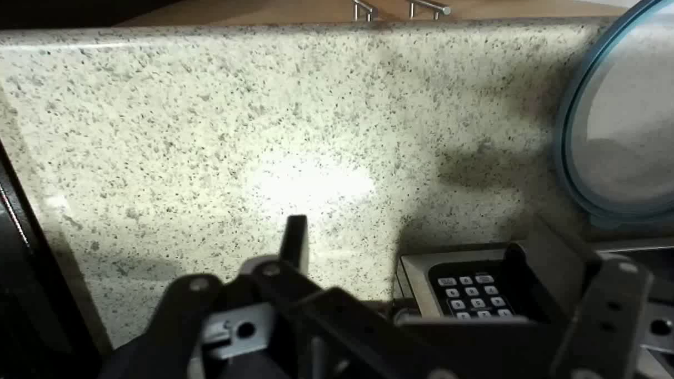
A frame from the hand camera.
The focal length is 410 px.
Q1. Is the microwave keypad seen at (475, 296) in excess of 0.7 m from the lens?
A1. no

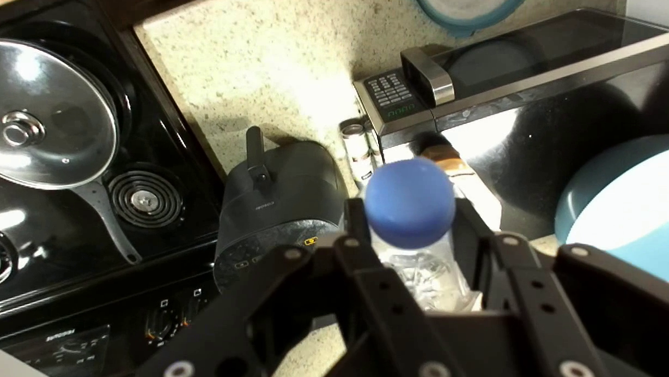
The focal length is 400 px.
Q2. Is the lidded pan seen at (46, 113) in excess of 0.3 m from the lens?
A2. yes

